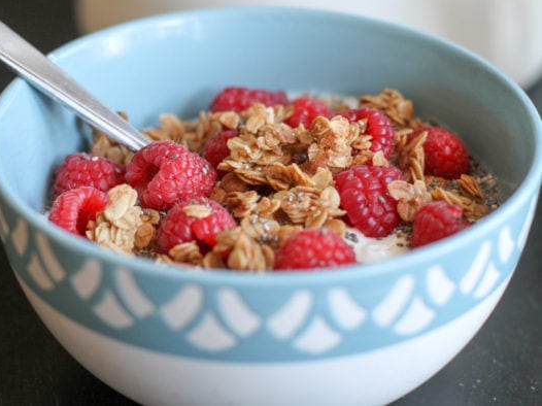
<question>What's the depth of the raspberry near (168,174) in this frame?
[A] 31.2 cm
[B] 115.2 cm
[C] 59.9 cm</question>
<answer>A</answer>
<question>Can the hand, opened 4 cm, get around the raspberry near (168,174)?
[A] No
[B] Yes</question>
<answer>B</answer>
